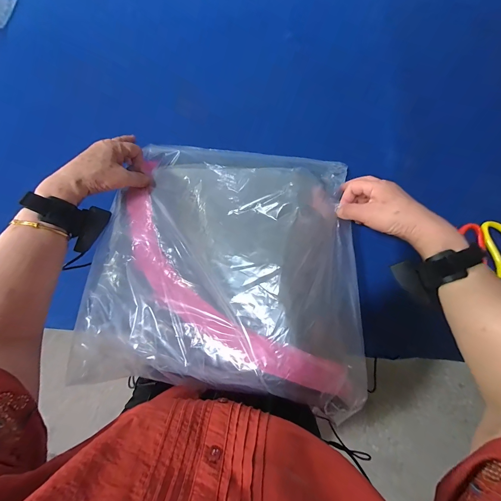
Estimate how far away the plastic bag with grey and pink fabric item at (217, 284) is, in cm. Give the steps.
Edges: (67, 370), (366, 370)
Actual span ≈ 43.7 cm
Apparent span = 366 − 67 = 299 px
Focal length ≈ 260 px
Distance from the camera = focal length × actual span ÷ apparent span = 260 × 43.7 ÷ 299 = 38.0 cm
